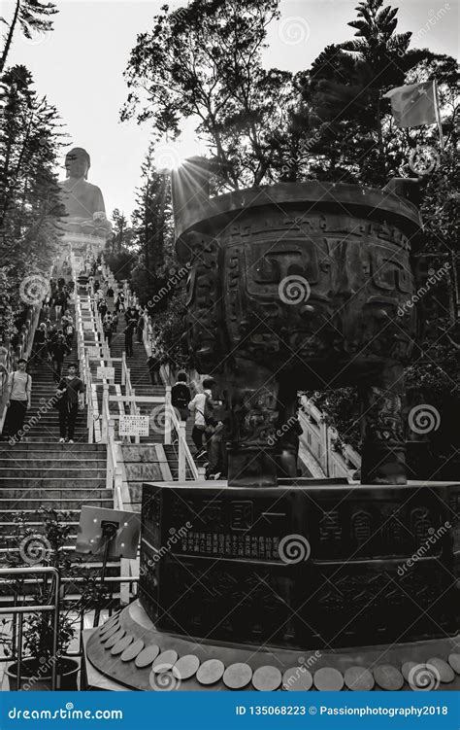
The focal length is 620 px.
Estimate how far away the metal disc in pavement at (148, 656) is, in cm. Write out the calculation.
Edge pixels: (156, 645), (138, 668)
Actual size across the view ≈ 17.5 cm
Size in pixels = √((156 − 138)² + (668 − 645)²) = 29 px
Depth = focal length × actual size ÷ size in pixels = 620 × 17.5 ÷ 29 = 374.1 cm
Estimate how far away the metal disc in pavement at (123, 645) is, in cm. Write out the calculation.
Edge pixels: (111, 654), (132, 635)
Actual size across the view ≈ 18.0 cm
Size in pixels = √((132 − 111)² + (654 − 635)²) = 28 px
Depth = focal length × actual size ÷ size in pixels = 620 × 18.0 ÷ 28 = 398.6 cm
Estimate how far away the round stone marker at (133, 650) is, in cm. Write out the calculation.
Edge pixels: (122, 661), (143, 640)
Actual size across the view ≈ 17.8 cm
Size in pixels = √((143 − 122)² + (661 − 640)²) = 30 px
Depth = focal length × actual size ÷ size in pixels = 620 × 17.8 ÷ 30 = 367.9 cm
